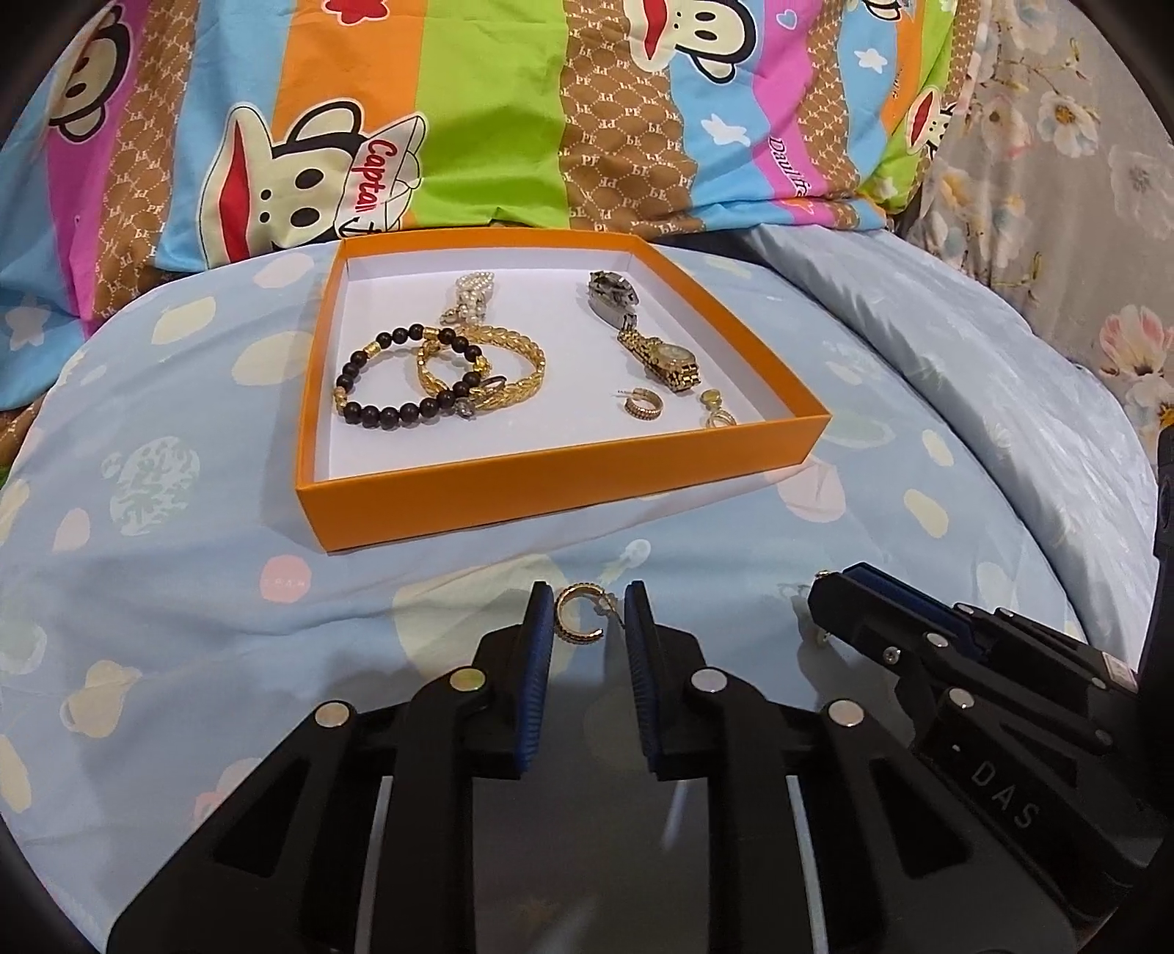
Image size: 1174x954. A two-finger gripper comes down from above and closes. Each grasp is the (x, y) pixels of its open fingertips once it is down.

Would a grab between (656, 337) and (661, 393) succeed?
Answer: Yes

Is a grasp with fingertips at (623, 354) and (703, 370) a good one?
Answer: Yes

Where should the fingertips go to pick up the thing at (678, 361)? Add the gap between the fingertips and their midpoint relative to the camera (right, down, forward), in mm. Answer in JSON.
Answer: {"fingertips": [[668, 337], [676, 404]], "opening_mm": 62, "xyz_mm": [44, -56, 224]}

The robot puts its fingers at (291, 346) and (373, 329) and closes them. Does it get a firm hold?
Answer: Yes

